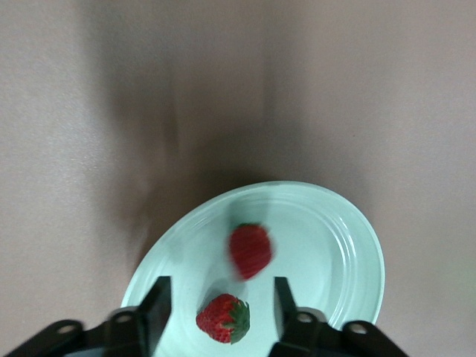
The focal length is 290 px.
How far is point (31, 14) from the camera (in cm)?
14.7
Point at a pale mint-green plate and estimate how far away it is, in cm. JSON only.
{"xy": [328, 252], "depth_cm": 22.8}
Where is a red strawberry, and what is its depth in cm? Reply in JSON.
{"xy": [224, 319], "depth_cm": 19.0}
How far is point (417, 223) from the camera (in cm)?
25.7
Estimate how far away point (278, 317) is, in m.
0.135
